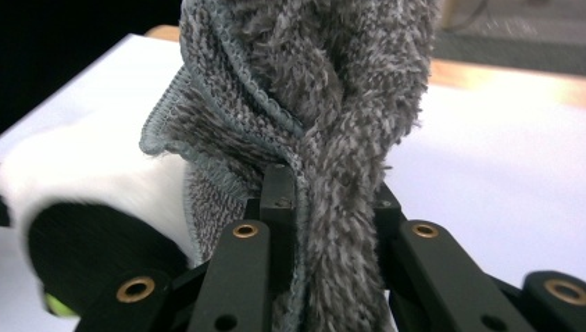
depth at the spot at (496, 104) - 286 millimetres
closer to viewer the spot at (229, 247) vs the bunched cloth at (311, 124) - the spot at (229, 247)
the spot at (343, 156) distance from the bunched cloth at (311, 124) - 19 millimetres
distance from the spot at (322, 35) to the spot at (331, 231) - 60 millimetres
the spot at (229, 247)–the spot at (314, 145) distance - 39 millimetres
